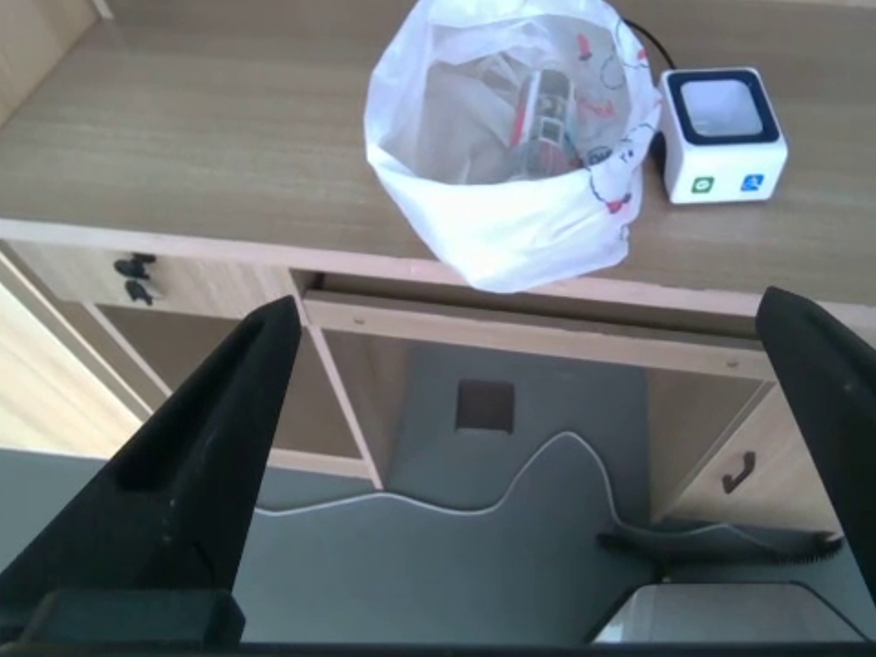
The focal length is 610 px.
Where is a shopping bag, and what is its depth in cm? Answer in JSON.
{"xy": [498, 145], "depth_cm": 54.6}
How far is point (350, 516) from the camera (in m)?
1.035
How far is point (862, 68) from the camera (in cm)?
63.7
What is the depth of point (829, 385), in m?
0.105
